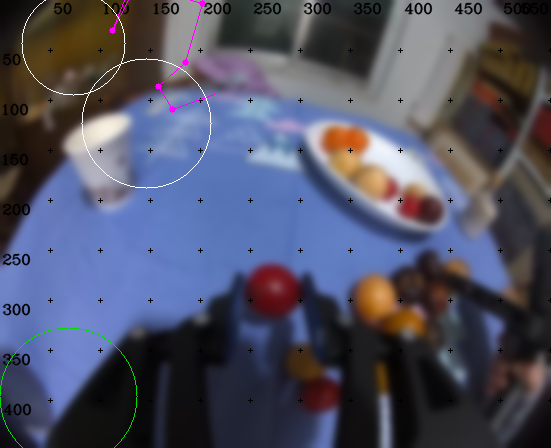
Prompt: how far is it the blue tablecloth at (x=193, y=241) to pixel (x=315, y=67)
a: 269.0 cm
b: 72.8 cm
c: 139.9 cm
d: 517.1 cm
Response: c

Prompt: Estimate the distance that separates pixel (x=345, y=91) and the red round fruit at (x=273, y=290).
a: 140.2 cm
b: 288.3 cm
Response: a

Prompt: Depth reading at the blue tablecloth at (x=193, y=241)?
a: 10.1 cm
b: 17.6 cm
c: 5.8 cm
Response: b

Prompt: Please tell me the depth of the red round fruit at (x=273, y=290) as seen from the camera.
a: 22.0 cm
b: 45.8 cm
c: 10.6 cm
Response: c

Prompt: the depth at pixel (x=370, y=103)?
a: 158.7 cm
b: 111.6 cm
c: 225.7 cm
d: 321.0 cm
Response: b

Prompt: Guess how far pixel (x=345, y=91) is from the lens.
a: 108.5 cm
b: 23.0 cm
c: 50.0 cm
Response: a

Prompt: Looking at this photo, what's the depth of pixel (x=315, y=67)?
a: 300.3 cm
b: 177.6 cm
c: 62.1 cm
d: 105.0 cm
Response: d

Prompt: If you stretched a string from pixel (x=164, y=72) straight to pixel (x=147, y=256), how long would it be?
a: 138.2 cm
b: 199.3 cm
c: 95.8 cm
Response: a

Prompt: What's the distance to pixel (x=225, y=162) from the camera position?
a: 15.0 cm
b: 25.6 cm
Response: b

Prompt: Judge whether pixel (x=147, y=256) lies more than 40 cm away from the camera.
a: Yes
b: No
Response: b

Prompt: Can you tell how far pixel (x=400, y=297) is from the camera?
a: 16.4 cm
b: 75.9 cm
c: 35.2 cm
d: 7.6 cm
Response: a

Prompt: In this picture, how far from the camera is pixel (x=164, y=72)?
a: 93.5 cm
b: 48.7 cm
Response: a

